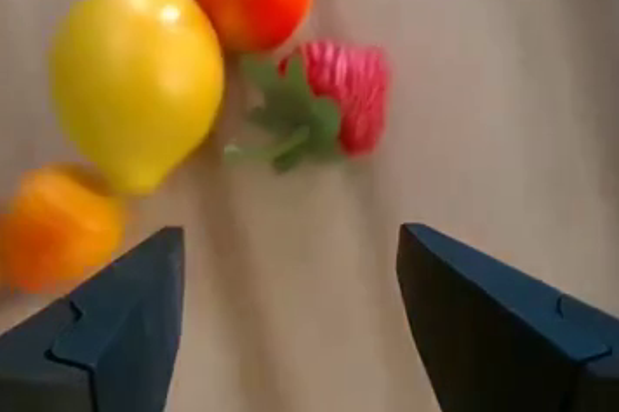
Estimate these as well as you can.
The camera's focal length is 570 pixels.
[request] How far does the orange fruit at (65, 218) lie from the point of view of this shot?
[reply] Around 139 mm.
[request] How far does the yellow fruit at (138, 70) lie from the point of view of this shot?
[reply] Around 131 mm.
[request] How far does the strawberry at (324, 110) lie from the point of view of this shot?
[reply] Around 146 mm.
